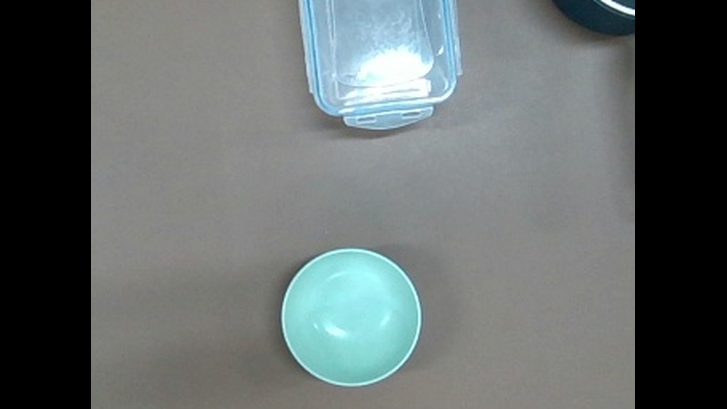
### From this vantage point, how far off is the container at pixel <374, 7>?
approximately 58.5 centimeters

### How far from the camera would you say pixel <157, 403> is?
approximately 64.0 centimeters

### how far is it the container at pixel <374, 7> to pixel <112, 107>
approximately 28.5 centimeters

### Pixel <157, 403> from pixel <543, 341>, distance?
approximately 40.9 centimeters

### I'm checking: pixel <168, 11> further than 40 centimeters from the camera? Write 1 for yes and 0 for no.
1

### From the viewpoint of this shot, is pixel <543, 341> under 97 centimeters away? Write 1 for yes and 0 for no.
1

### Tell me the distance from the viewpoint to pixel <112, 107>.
approximately 62.8 centimeters

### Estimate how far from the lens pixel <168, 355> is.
approximately 63.9 centimeters

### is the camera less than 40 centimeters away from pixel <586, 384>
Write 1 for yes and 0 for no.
0

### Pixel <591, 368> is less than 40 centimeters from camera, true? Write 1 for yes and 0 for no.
0

